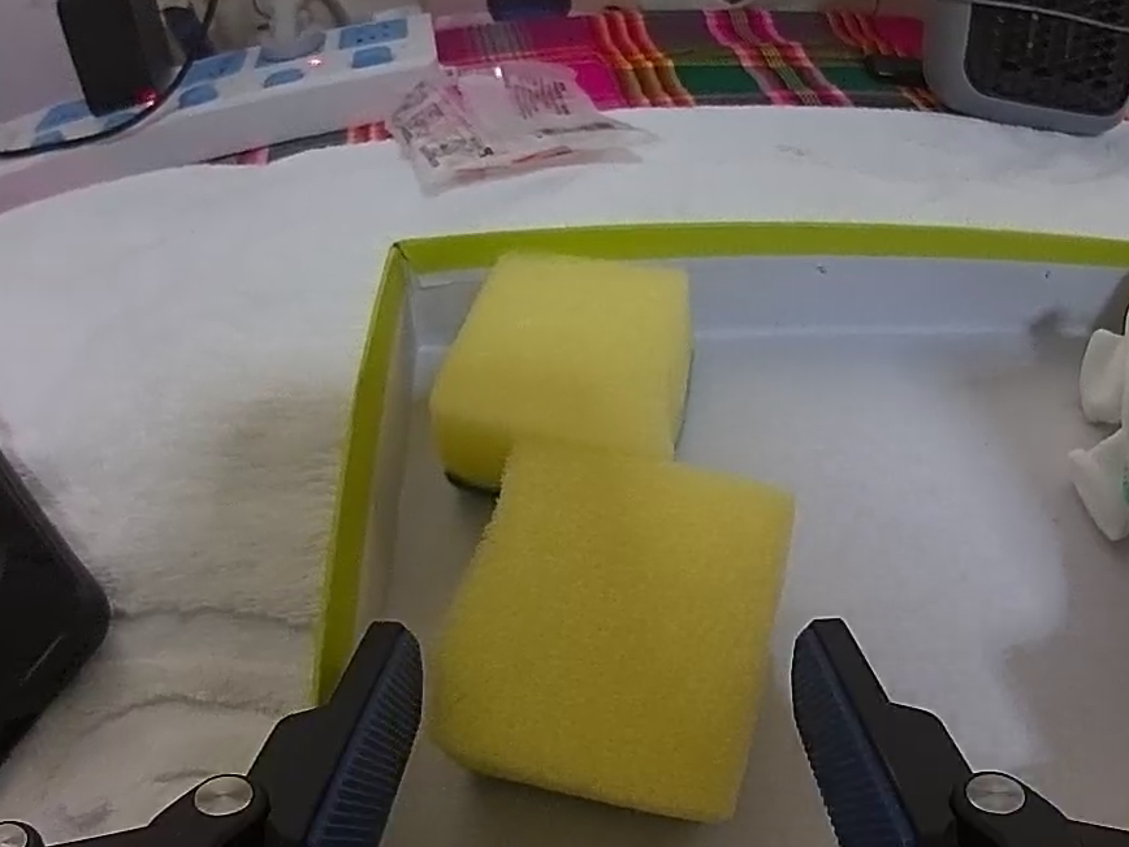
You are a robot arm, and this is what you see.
**Question:** the yellow sponge at pixel (x=601, y=658) how wide
[cm] Leave out the unit.
**Answer:** 5.0

**Question:** How far back from the lens is the yellow sponge at pixel (x=601, y=658)? [cm] Leave out the unit.
**Answer:** 11.8

